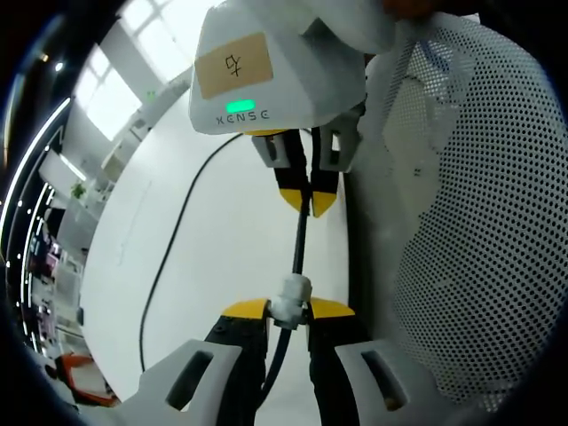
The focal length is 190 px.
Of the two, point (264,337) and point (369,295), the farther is point (369,295).
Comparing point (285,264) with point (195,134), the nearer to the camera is point (285,264).
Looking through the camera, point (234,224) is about 27.4 centimeters away.
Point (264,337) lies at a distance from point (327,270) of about 14.1 centimeters.
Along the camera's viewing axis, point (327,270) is 19.8 centimeters out.
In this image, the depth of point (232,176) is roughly 33.1 centimeters.
